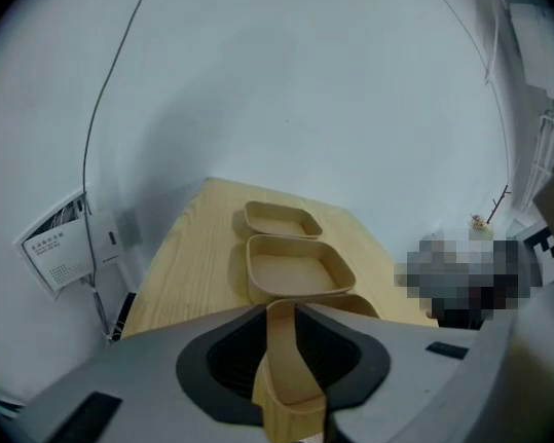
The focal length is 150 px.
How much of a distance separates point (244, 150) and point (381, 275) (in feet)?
1.777

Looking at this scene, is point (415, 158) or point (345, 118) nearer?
point (345, 118)

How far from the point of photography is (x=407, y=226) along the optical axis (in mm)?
808

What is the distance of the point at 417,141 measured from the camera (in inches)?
20.36

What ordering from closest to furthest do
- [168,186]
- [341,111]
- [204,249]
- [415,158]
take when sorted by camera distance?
[204,249] → [341,111] → [168,186] → [415,158]

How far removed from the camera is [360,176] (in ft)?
1.910

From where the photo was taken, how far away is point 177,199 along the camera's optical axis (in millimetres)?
523

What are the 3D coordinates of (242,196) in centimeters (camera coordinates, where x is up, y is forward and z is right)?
(7.3, 44.9, -10.3)

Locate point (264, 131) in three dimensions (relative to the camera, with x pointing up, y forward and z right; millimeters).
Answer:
(287, 454, -40)

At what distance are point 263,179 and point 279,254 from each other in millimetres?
341

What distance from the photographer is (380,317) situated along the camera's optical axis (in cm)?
22.4

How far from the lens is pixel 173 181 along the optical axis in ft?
1.593

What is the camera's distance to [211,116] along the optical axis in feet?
1.328

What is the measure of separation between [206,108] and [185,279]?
473 mm

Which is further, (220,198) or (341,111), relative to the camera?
(341,111)

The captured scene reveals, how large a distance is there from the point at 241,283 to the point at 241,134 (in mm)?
438

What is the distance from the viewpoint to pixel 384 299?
265mm
